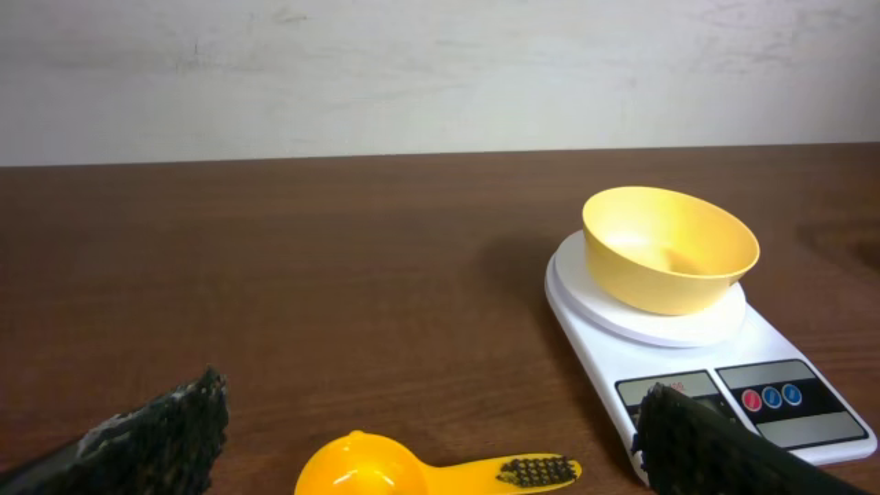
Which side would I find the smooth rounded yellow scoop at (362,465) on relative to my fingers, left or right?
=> left
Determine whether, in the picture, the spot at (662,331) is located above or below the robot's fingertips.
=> above
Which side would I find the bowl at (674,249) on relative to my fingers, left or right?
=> right
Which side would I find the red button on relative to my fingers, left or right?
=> right
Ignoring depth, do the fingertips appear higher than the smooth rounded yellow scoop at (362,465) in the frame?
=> yes
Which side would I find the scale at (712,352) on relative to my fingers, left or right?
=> right
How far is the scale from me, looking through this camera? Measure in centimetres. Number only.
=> 30.3
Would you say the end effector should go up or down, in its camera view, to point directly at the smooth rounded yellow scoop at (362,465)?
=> down
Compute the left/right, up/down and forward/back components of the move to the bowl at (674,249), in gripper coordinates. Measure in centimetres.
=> right 19.4, then down 9.1, then forward 26.0
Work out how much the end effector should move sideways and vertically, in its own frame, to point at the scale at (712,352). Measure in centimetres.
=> right 18.7, then down 12.5
